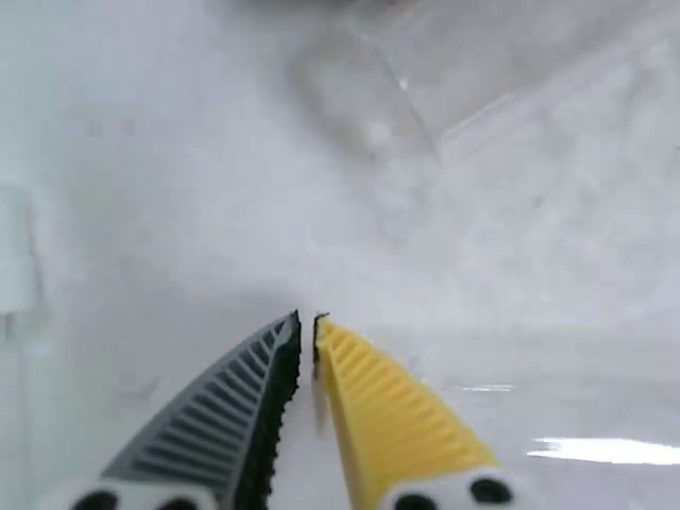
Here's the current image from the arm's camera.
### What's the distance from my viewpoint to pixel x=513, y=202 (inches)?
About 5.4 inches from the camera.

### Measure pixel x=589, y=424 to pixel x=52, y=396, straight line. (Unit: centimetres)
Close to 18.5 centimetres.

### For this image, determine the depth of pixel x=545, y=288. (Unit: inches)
That's 5.4 inches.

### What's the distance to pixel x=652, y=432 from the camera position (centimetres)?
About 13.2 centimetres.

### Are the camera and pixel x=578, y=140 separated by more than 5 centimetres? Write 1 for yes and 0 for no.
1

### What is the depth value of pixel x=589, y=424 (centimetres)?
Its depth is about 13.6 centimetres.

